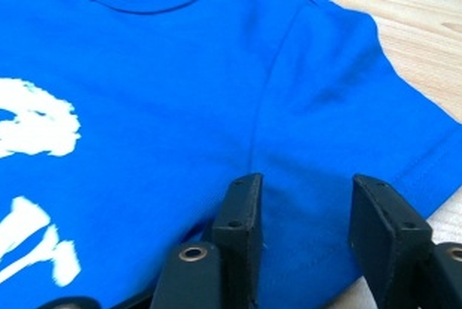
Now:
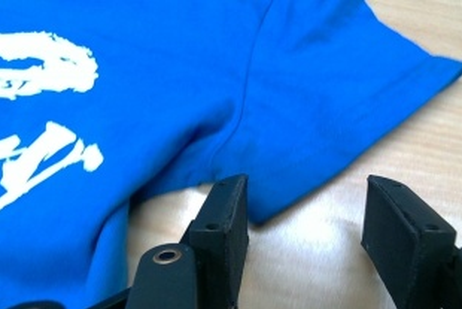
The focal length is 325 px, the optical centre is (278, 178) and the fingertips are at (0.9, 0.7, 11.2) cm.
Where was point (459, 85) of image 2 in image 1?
out of view
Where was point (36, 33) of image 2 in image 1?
[10, 80]
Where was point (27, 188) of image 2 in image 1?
out of view
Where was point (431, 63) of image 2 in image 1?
[459, 134]
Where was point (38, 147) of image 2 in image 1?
[2, 232]
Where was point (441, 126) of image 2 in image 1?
out of view
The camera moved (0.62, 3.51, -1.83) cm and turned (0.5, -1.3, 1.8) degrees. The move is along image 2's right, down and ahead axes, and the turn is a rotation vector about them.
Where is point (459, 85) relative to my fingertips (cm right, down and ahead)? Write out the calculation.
In image 1: out of view, so can't triangulate
Depth ≈ 14.9 cm
Right of the camera = (x - centre x) · depth / focal length = (459 - 278) · 14.9 / 325 = 8.3 cm
Down from the camera = (y - centre y) · depth / focal length = (85 - 178) · 14.9 / 325 = -4.3 cm
Offset = (right, down, depth) - fingertips = (8.3, -4.3, 14.9) - (0.9, 0.7, 11.2) = (7.4, -5.0, 3.7) cm
Between the fingers? no
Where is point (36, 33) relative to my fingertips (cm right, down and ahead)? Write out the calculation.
In image 1: (10, 80)
Lens distortion: small
Corrected for the turn = (10, 80) rotated by (-0.5, 1.3, -1.8) degrees = (20, 93)
Shift in y = 93 - 33 = 60 px
Pixels from centre = 93 - 178 = -85 px
Depth = (focal length · move down - pixels from centre · move ahead) / shift = (325 · 3.51 - (-85) · (-1.83)) / 60 = (1140.75 - 155.55) / 60 = 985.2 / 60 = 16.4 cm
Right of the camera = (x - centre x) · depth / focal length = (36 - 278) · 16.4 / 325 = -12.2 cm
Down from the camera = (y - centre y) · depth / focal length = (33 - 178) · 16.4 / 325 = -7.3 cm
Offset = (right, down, depth) - fingertips = (-12.2, -7.3, 16.4) - (0.9, 0.7, 11.2) = (-13.1, -8.0, 5.2) cm
Between the fingers? no
